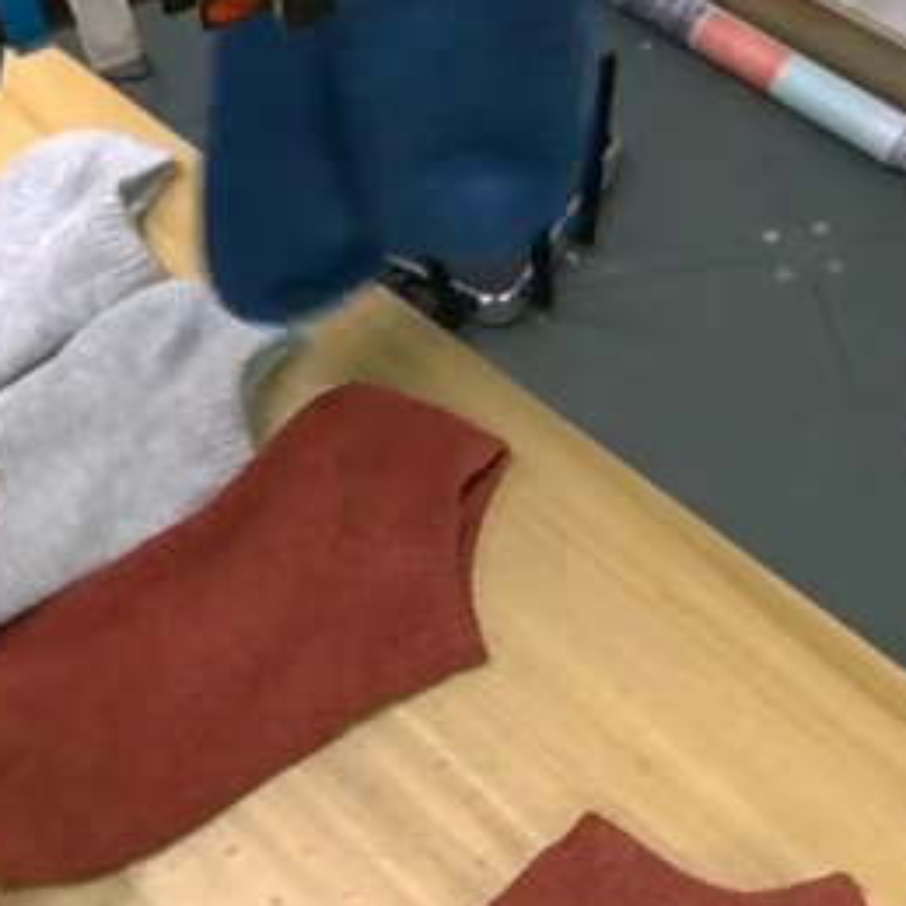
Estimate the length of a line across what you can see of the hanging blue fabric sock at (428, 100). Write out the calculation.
Real span ≈ 10.7 cm
Edges: (207, 144), (595, 68)
Apparent span = √((595 - 207)² + (144 - 68)²) = 395 px
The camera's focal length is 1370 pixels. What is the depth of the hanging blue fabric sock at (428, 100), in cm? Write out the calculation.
Distance = focal length · real span / apparent span = 1370 · 10.7 / 395 = 37.1 cm
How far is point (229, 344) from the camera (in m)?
0.43
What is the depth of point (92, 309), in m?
0.46
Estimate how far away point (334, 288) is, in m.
0.41
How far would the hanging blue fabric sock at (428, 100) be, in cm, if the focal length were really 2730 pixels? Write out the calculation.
Distance = focal length · real span / apparent span = 2730 · 10.7 / 395 = 74.0 cm
